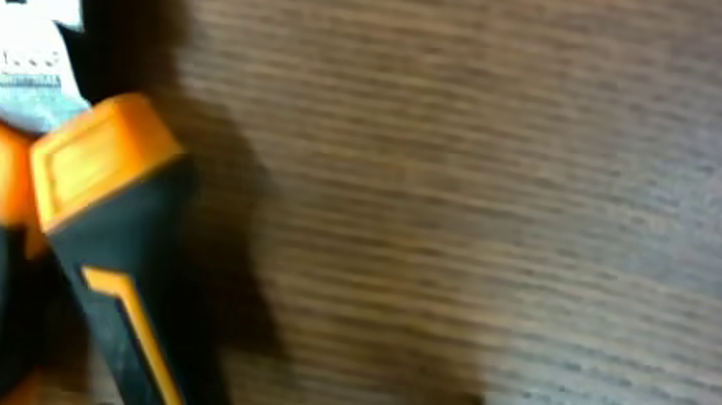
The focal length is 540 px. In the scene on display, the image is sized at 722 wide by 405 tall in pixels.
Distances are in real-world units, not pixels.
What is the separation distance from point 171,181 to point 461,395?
0.062m

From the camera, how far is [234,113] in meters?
0.084

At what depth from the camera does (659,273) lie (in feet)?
0.296

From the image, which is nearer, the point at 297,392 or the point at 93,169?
the point at 93,169

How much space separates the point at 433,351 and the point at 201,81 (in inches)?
2.33

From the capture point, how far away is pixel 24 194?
0.069 metres

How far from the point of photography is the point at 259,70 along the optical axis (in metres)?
0.083

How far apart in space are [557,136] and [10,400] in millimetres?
97

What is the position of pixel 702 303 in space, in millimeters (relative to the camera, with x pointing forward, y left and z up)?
(92, -54, -16)

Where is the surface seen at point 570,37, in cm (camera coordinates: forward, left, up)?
(8.2, -2.9, 2.3)

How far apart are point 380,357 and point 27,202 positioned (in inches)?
2.43

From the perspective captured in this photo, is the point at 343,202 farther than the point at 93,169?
Yes

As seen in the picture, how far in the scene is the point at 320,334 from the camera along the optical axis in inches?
3.66

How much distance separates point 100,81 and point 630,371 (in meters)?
0.096

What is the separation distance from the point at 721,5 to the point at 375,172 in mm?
52

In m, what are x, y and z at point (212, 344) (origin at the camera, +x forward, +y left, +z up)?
(0.093, 0.027, -0.026)

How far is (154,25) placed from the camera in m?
0.081

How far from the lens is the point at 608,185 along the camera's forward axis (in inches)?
3.43

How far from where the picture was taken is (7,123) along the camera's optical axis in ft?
0.225

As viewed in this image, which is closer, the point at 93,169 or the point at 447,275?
the point at 93,169

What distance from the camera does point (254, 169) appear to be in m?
0.086
